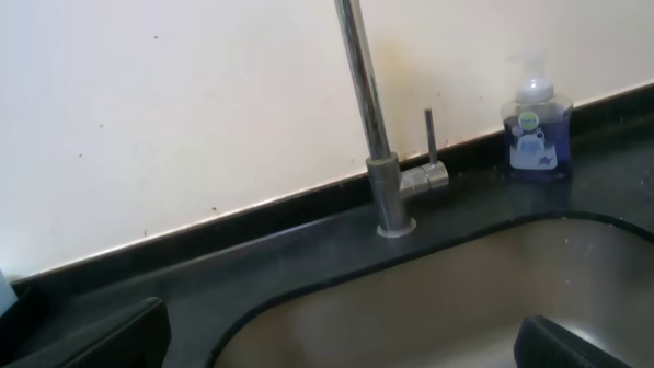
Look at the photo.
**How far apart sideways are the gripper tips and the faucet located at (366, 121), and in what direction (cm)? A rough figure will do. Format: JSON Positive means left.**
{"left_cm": -2}

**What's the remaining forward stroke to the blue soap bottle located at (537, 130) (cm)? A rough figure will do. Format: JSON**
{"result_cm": 36}

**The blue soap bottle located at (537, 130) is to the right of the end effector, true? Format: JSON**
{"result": true}

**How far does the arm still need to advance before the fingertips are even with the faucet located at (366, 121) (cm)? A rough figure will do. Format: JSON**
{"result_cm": 30}

